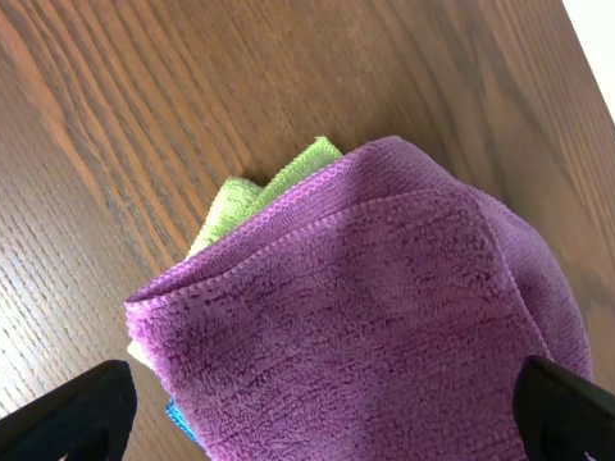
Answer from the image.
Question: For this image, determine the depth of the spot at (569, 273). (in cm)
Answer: Approx. 30.5 cm.

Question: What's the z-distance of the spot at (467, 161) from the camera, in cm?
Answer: Approx. 27.6 cm.

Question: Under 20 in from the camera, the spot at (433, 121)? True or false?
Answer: True.

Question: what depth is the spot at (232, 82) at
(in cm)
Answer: Approx. 22.9 cm.

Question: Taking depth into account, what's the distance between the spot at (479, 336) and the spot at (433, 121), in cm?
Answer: Approx. 16.6 cm.

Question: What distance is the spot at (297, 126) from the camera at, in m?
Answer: Approx. 0.240 m.

